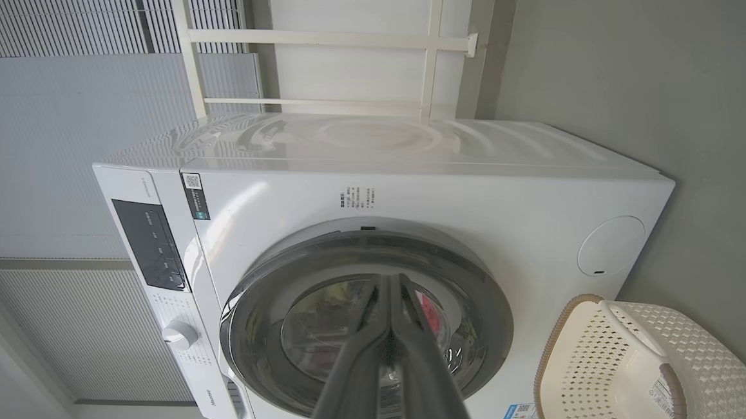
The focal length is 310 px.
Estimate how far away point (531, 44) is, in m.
0.736
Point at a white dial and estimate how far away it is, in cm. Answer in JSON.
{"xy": [178, 333], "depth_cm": 52.8}
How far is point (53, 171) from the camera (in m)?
1.032
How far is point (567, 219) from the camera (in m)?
0.411
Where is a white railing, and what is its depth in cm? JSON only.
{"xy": [430, 42], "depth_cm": 87.5}
